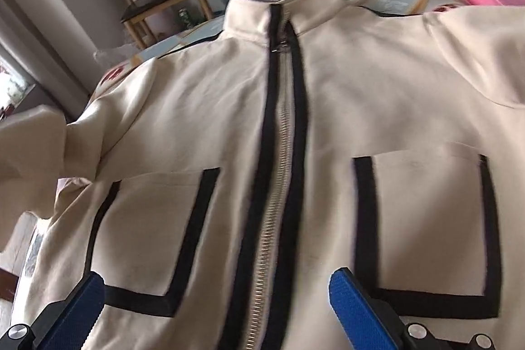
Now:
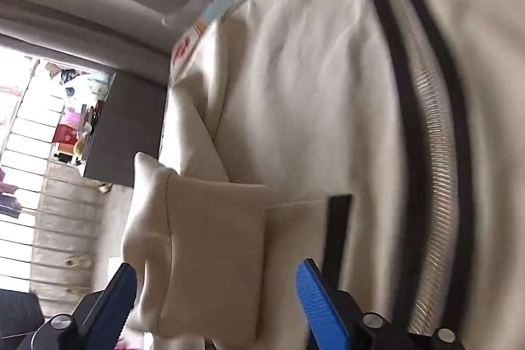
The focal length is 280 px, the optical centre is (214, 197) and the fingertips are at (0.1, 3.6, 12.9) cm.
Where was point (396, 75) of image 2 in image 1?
[266, 109]
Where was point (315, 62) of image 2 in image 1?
[215, 97]
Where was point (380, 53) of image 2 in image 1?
[260, 97]
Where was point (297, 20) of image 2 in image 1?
[213, 71]
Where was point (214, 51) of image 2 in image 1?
[143, 78]
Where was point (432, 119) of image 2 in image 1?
[282, 131]
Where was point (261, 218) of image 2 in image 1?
[152, 177]
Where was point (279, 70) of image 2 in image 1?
[188, 99]
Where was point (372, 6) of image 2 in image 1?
[267, 70]
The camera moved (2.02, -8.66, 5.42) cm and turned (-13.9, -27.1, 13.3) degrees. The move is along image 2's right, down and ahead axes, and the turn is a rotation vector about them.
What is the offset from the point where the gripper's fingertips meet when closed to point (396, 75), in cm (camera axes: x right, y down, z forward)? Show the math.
In image 1: (266, 109)
Lens distortion: too large to triangulate
Depth by eye: about 11.6 cm
Right of the camera: about 9.8 cm
Down from the camera: about -6.5 cm
Offset = (right, down, depth) - fingertips = (9.8, -6.5, 11.6) - (0.1, 3.6, 12.9) = (9.7, -10.1, -1.3) cm
Between the fingers? no
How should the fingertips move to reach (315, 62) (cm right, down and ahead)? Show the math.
In image 1: (215, 97)
Lens distortion: too large to triangulate
Depth by eye: about 17.8 cm
Right of the camera: about 7.5 cm
Down from the camera: about -9.8 cm
Offset = (right, down, depth) - fingertips = (7.5, -9.8, 17.8) - (0.1, 3.6, 12.9) = (7.4, -13.4, 4.9) cm
Between the fingers? no
